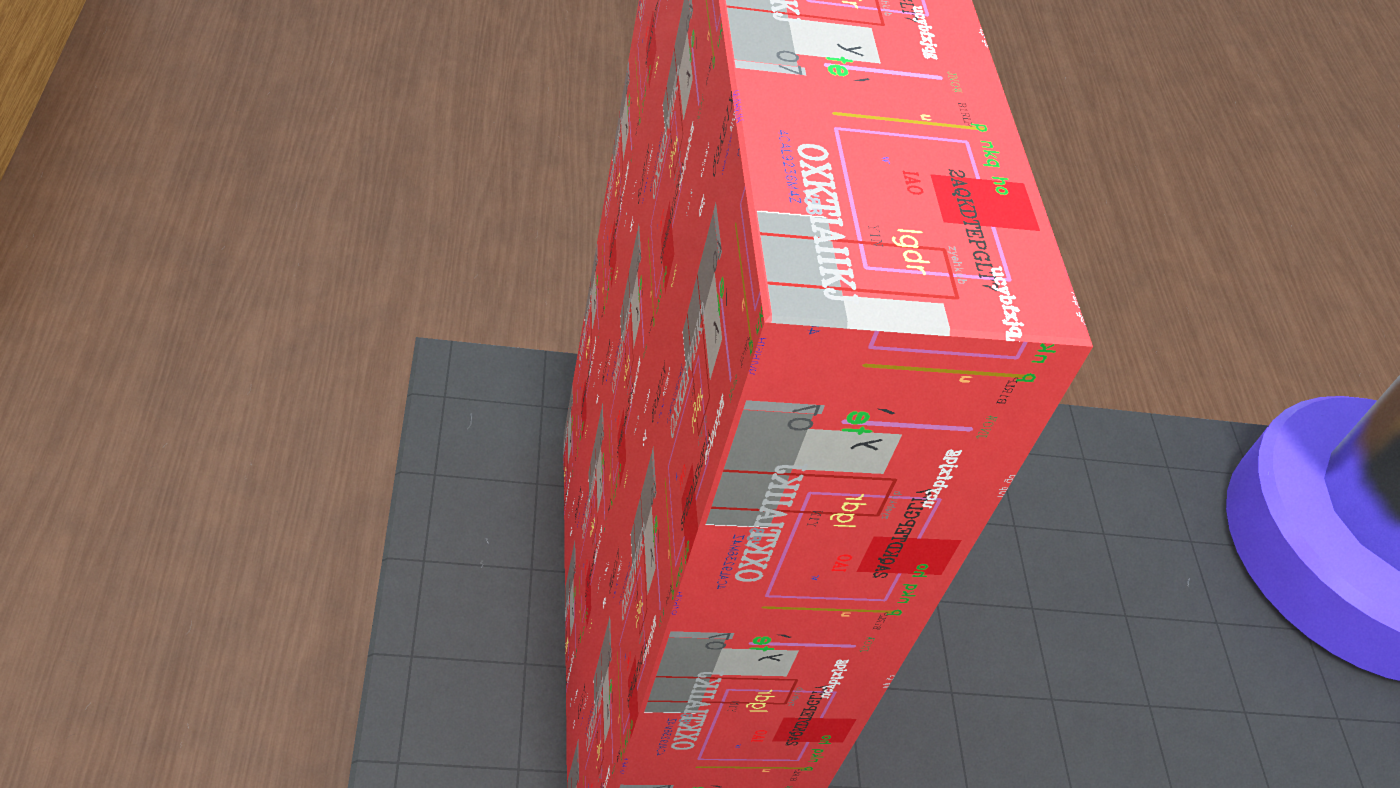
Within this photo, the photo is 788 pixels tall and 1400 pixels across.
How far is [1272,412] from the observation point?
1.972 meters

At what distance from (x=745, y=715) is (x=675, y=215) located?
0.112 m

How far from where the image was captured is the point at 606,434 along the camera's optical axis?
1.264ft

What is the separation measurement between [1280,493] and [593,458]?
0.284 meters

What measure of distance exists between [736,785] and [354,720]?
3.829ft

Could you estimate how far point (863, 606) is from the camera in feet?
0.876

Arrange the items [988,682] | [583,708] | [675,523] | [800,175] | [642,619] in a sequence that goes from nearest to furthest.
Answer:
[800,175]
[675,523]
[642,619]
[583,708]
[988,682]

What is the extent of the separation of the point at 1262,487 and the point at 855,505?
35.1 cm

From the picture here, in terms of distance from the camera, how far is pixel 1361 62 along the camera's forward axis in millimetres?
2680

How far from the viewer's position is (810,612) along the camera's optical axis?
26.7 cm

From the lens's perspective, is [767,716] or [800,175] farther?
[767,716]

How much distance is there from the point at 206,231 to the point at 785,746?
66.07 inches

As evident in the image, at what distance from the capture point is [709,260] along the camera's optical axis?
0.811 feet

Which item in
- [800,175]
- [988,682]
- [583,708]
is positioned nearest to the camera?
[800,175]

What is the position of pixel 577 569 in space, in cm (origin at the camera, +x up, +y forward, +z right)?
(-5.8, 44.0, -4.0)

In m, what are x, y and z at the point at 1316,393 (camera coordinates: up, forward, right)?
(0.001, 2.016, 0.927)

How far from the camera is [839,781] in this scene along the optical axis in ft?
1.477

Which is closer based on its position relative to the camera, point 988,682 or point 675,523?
point 675,523

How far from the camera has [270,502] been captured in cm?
155.9

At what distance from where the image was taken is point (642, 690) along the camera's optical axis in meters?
0.292

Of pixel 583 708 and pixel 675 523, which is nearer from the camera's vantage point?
pixel 675 523

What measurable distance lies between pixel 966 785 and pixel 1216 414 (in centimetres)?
163.2

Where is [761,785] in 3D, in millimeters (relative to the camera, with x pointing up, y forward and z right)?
(-96, 330, 15)
